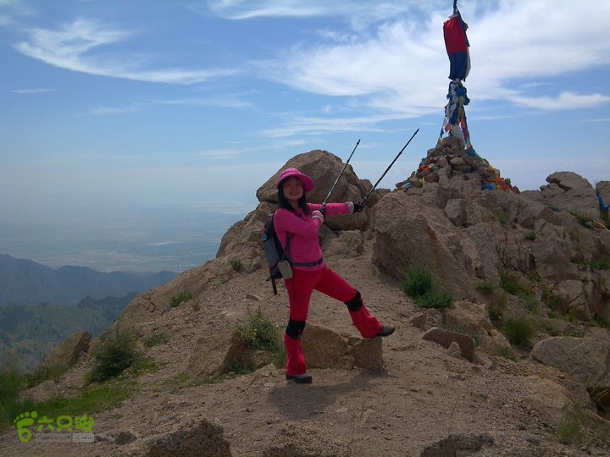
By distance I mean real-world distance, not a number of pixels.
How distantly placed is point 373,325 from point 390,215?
4414 millimetres

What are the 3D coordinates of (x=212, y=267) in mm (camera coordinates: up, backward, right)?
(-843, -11422, -1984)

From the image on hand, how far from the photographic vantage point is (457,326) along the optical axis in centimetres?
846

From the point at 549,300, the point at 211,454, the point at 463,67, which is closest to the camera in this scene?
the point at 211,454

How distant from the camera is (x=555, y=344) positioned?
775 centimetres

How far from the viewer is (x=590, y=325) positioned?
11625 mm

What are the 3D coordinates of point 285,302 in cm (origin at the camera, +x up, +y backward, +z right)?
(-125, -898, -33)

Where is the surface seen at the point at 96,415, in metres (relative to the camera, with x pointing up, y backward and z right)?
(-2.09, -5.96, -2.33)

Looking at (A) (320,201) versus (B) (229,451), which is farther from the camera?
(A) (320,201)

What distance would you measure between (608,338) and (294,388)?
7.66 metres

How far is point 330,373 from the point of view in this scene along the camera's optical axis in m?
5.86

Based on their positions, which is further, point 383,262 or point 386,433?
point 383,262

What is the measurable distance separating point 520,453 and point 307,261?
2.61 m

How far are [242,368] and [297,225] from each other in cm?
224

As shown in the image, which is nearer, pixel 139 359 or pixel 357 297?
pixel 357 297

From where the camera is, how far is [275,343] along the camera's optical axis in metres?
6.93

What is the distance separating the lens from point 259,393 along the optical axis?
5.39 meters

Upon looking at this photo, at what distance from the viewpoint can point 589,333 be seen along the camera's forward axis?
416 inches

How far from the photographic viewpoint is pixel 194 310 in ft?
32.1

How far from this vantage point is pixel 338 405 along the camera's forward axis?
4.85 metres

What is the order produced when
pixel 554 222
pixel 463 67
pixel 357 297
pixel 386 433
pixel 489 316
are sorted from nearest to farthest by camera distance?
pixel 386 433, pixel 357 297, pixel 489 316, pixel 554 222, pixel 463 67

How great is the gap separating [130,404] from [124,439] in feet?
6.06

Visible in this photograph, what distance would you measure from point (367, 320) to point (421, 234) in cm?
426
